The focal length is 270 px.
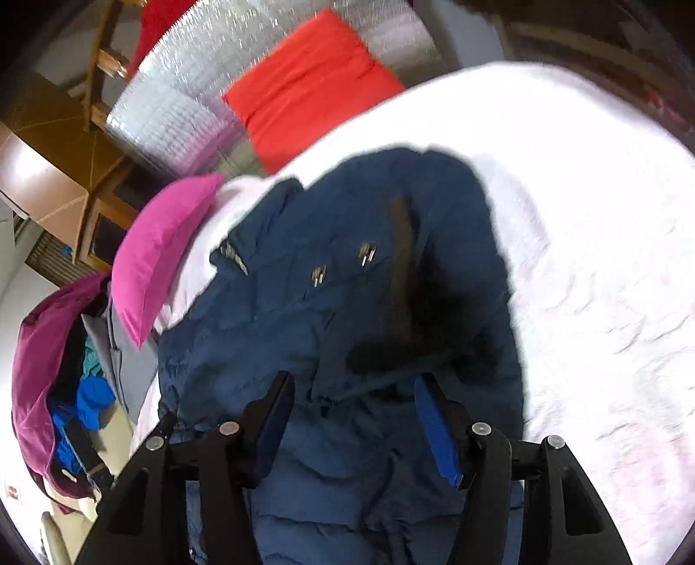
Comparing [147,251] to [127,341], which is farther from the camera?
[127,341]

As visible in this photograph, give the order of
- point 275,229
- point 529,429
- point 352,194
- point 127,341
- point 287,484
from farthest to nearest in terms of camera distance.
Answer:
1. point 127,341
2. point 275,229
3. point 352,194
4. point 287,484
5. point 529,429

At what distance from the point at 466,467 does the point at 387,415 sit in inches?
3.26

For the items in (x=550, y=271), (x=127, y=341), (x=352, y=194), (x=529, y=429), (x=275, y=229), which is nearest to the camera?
(x=529, y=429)

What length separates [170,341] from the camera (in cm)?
35.4

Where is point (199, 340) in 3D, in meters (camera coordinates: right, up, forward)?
(-0.164, -0.037, 0.252)

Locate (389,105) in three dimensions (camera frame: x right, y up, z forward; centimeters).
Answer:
(6.7, 36.0, 37.9)

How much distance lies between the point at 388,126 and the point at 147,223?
500mm

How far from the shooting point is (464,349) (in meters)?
0.127

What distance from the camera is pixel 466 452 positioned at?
0.213 feet

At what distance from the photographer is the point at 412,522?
108mm

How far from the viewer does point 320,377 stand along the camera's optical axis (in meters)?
0.154

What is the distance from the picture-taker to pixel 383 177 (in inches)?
8.35

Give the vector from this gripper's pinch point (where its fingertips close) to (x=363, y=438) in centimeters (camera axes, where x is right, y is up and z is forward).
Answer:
(0.6, -4.2, 1.6)

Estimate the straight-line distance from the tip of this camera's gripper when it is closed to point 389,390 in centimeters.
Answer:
2.8

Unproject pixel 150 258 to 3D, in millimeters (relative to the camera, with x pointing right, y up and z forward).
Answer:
(-393, 93, 408)

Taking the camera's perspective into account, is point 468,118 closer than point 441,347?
No

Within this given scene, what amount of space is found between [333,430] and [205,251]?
465 millimetres

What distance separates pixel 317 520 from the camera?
0.136 metres

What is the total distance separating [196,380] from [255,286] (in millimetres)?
117

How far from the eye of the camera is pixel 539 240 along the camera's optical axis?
149mm

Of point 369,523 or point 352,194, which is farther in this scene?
point 352,194

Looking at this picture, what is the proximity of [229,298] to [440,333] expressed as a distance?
0.203 metres

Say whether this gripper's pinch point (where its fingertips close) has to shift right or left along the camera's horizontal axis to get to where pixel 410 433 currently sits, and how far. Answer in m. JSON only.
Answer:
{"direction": "right", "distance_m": 0.031}

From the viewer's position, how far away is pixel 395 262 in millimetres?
151

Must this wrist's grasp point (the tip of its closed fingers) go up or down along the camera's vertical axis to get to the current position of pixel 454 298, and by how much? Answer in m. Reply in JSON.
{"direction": "up", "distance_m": 0.040}

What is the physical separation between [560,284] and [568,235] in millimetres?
41
